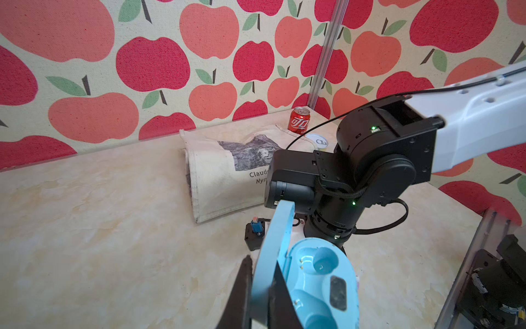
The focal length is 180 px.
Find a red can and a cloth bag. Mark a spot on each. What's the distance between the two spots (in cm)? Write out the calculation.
Red can: at (300, 121), depth ≈ 59.4 cm
Cloth bag: at (216, 176), depth ≈ 39.2 cm
Offset across the image ≈ 26.9 cm
Depth offset = 59.4 − 39.2 = 20.2 cm
Distance = √(offset across the image² + depth offset²) = √(26.9² + 20.2²) = 33.6 cm
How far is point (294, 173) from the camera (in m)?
0.19
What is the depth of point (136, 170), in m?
0.47
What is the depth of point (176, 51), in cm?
53.4
